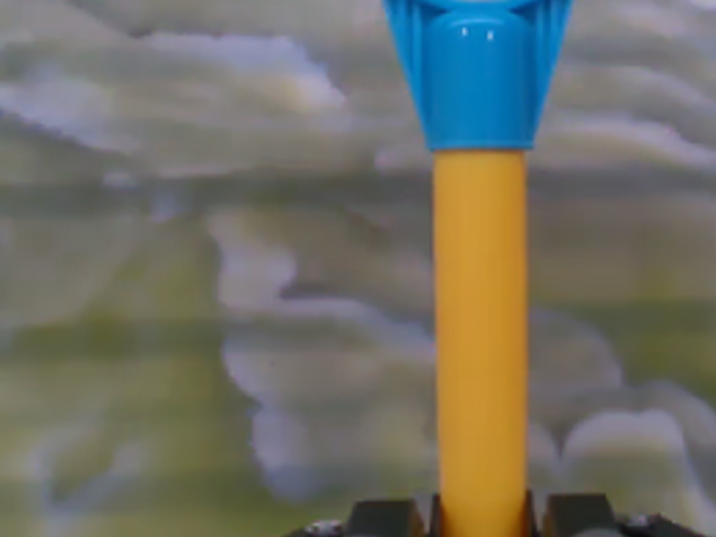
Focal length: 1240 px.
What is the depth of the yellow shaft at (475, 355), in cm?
15.5
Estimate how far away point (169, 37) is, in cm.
35.6
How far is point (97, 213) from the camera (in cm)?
34.0
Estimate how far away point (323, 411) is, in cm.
32.8
